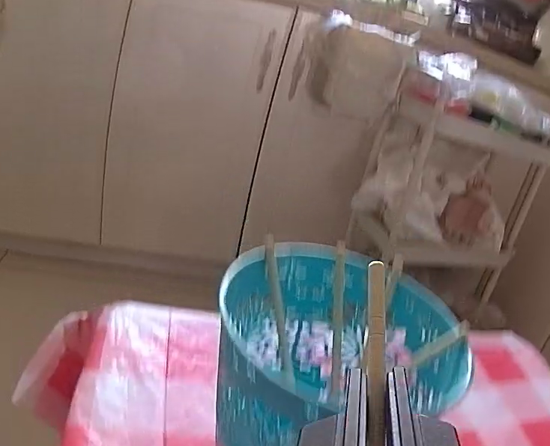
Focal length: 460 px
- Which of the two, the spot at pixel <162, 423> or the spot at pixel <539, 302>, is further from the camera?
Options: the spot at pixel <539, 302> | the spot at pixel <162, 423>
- the spot at pixel <539, 302>
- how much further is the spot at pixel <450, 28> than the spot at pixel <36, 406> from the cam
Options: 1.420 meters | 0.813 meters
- 0.813 meters
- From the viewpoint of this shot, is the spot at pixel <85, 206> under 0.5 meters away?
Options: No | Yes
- No
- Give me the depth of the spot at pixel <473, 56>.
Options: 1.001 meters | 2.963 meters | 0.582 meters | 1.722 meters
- 1.001 meters
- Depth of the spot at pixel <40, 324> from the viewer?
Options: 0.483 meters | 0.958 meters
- 0.958 meters
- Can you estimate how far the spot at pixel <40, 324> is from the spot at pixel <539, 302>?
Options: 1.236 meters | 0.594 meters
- 1.236 meters
